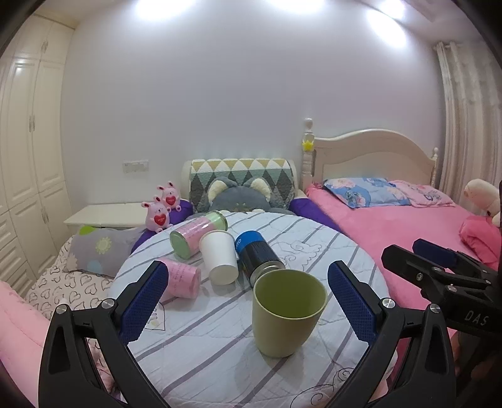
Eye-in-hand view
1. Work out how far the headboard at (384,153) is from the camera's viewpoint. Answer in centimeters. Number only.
130.4
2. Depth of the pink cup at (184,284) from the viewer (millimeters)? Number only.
262
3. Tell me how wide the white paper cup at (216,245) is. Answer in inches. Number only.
2.2
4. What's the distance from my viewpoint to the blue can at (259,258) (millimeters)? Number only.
307
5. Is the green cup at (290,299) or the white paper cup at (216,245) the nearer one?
green cup
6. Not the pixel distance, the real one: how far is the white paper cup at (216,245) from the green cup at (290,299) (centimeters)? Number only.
16.9
